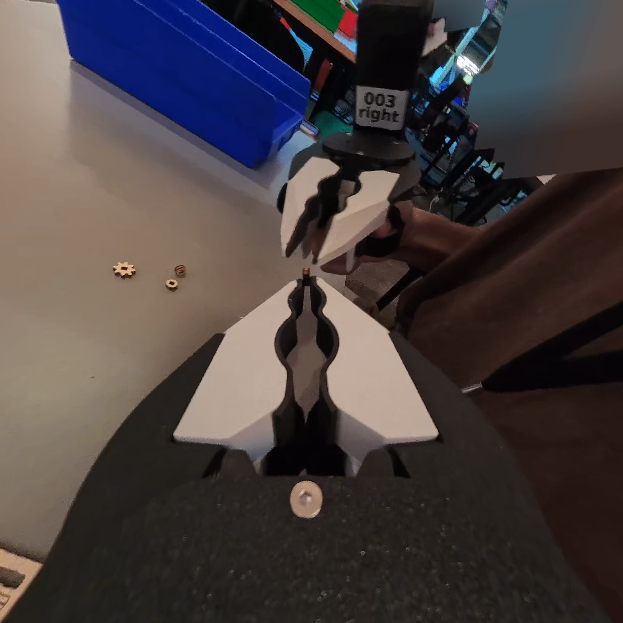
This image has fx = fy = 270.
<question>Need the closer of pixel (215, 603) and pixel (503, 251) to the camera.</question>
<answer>pixel (215, 603)</answer>
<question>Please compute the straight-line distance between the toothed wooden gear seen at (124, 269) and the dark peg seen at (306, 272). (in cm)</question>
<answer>17 centimeters</answer>
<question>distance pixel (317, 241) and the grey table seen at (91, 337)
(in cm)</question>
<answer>17 centimeters</answer>
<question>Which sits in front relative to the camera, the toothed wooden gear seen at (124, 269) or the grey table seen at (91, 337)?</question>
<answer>the grey table</answer>
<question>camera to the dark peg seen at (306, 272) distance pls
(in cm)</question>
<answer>15 centimeters</answer>
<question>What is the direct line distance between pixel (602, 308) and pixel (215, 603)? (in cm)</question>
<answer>23 centimeters</answer>
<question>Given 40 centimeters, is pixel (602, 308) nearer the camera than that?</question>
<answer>yes</answer>
